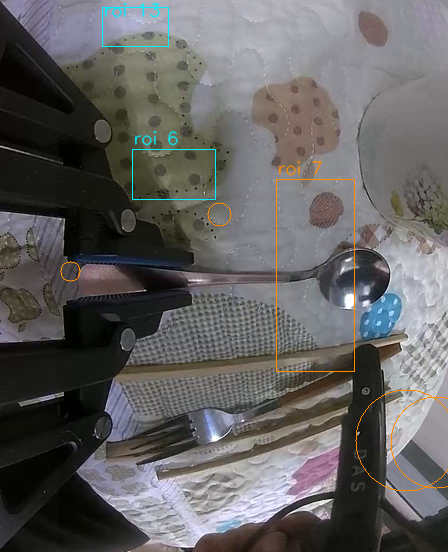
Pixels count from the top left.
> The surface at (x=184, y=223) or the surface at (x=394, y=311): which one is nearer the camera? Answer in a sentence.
The surface at (x=184, y=223) is closer.
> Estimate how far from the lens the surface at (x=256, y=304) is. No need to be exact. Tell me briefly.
Close to 15 cm.
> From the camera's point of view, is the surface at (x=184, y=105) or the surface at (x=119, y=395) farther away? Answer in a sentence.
The surface at (x=119, y=395) is farther.
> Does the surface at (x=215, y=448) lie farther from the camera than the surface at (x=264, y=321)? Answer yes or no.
Yes
